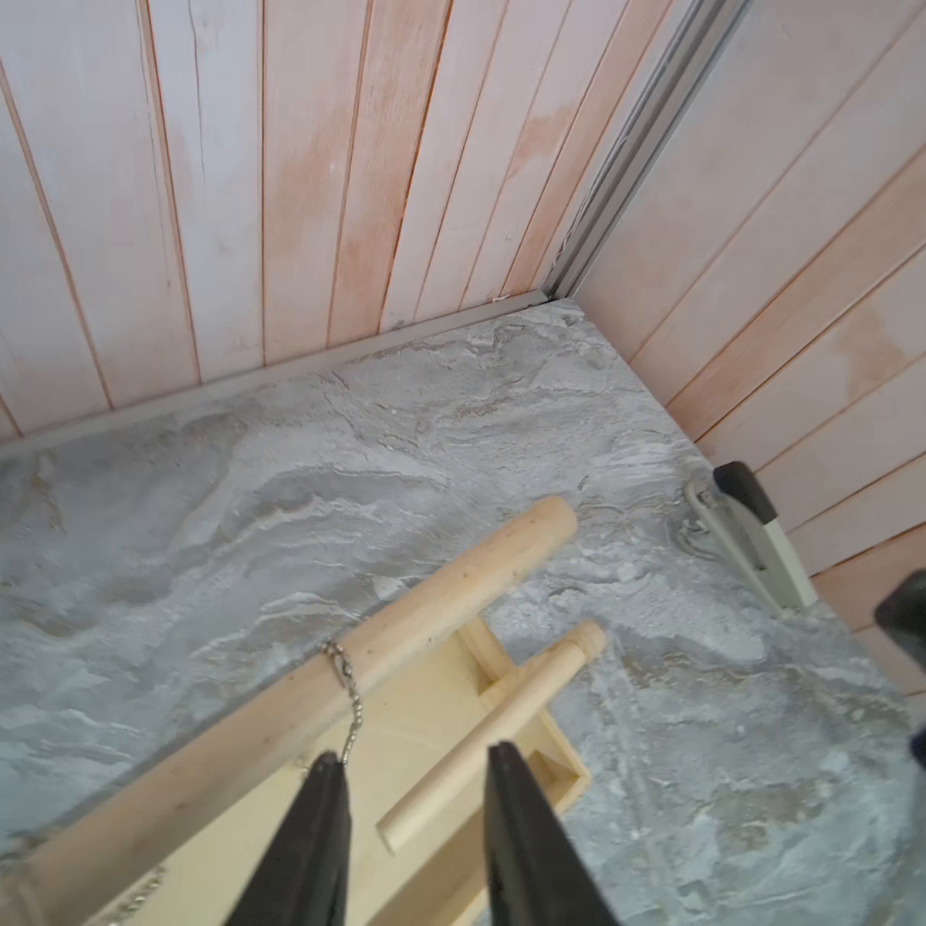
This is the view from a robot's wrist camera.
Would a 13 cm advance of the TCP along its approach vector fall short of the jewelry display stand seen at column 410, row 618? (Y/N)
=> N.
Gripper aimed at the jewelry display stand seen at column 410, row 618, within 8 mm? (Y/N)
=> N.
